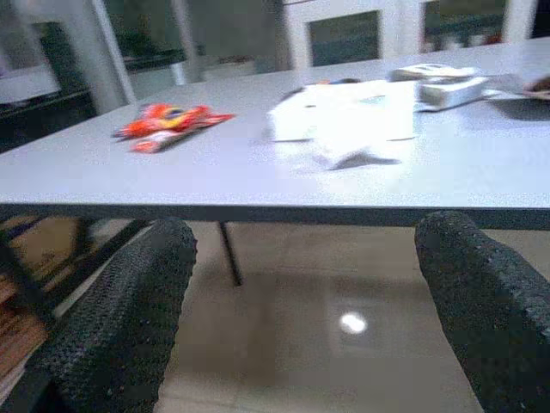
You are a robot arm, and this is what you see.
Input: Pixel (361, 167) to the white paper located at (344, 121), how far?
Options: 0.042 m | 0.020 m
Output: 0.042 m
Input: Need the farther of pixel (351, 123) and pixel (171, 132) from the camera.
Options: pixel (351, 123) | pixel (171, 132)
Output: pixel (171, 132)
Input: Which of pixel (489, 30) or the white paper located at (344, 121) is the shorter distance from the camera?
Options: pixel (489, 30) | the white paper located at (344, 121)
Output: the white paper located at (344, 121)
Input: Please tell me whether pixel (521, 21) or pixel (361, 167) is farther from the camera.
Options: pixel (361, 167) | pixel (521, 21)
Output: pixel (521, 21)
